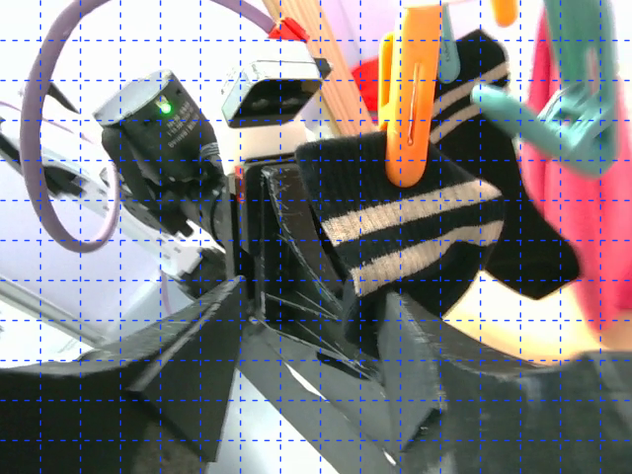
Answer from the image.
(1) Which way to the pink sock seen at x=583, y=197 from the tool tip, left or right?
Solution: right
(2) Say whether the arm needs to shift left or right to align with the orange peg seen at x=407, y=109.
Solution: right
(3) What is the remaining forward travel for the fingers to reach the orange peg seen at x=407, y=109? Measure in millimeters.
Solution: 31
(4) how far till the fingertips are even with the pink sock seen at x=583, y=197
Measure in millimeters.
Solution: 168
